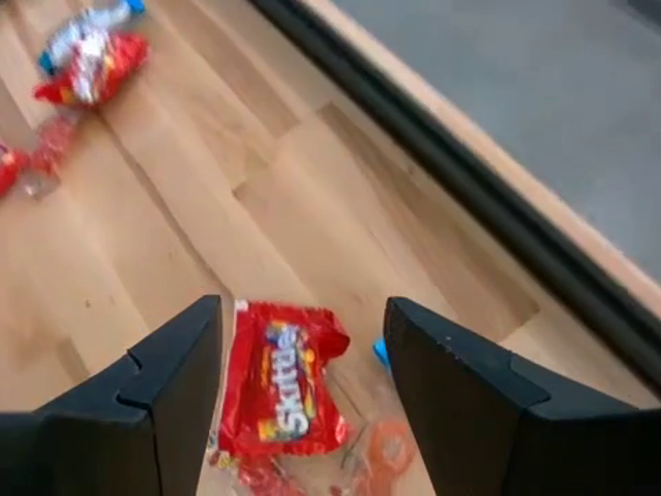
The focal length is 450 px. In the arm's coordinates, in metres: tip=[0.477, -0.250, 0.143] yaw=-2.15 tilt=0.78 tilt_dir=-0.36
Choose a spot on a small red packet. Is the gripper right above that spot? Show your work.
Small red packet: pixel (282, 419)
Going straight down, the gripper lands at: (350, 380)
Error right in the picture ≈ -0.032 m
Error up in the picture ≈ -0.020 m
Picture right, in the arm's axes = (cos(yaw), sin(yaw)) = (cos(-2.15), sin(-2.15)) = (-0.547, -0.837)
Picture up, in the arm's axes = (-sin(yaw), cos(yaw)) = (0.837, -0.547)
Move = error right × picture right + error up × picture up = -0.032 × (-0.547, -0.837) + (-0.020) × (0.837, -0.547) = (0.001, 0.038) m
Target = tip + move = (0.477, -0.250) + (0.001, 0.038) = (0.478, -0.212) m
Distance to move = √(0.001² + 0.038²) = 0.038 m
Lined up (within 0.02 m)? 0.038 ≥ 0.02, so no
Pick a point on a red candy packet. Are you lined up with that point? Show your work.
Red candy packet: pixel (112, 54)
Going straight down, the gripper lands at: (350, 380)
Error right in the picture ≈ -0.145 m
Error up in the picture ≈ 0.215 m
Picture right, in the arm's axes = (cos(yaw), sin(yaw)) = (cos(-2.15), sin(-2.15)) = (-0.547, -0.837)
Picture up, in the arm's axes = (-sin(yaw), cos(yaw)) = (0.837, -0.547)
Move = error right × picture right + error up × picture up = -0.145 × (-0.547, -0.837) + 0.215 × (0.837, -0.547) = (0.259, 0.004) m
Target = tip + move = (0.477, -0.250) + (0.259, 0.004) = (0.736, -0.246) m
Distance to move = √(0.259² + 0.004²) = 0.259 m
Lined up (within 0.02 m)? 0.259 ≥ 0.02, so no
